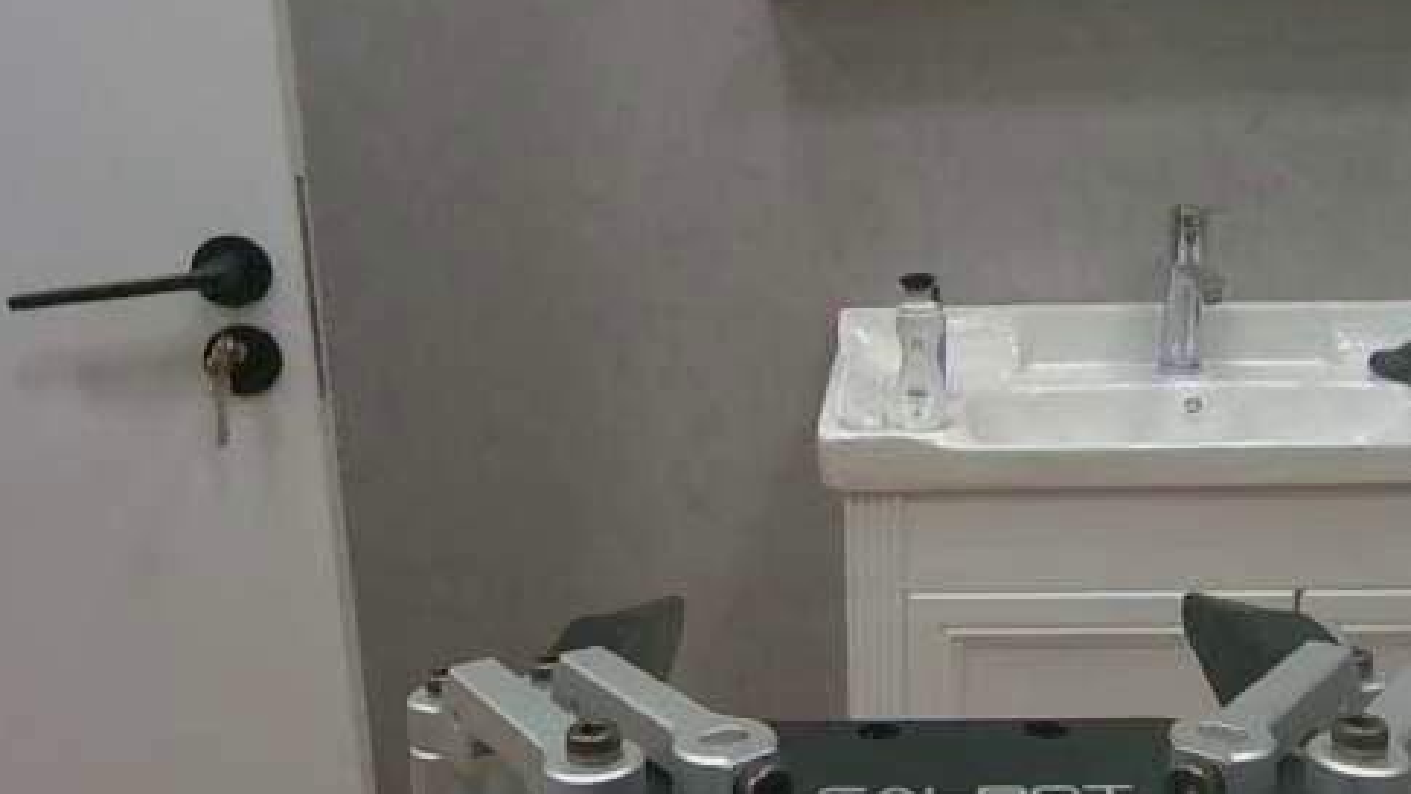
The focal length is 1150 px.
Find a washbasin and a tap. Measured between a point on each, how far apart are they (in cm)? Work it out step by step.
Washbasin: pixel (1063, 402), depth ~ 118.4 cm
Tap: pixel (1194, 286), depth ~ 120.5 cm
Gap in the image plane ~ 18.6 cm
Depth gap = 120.5 - 118.4 = 2.1 cm
Straight-line distance = sqrt(gap in the image plane**2 + depth gap**2) = sqrt(18.6**2 + 2.1**2) = 18.7 cm
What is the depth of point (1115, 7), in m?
1.220
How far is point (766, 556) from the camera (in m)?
1.349
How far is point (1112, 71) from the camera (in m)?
1.234
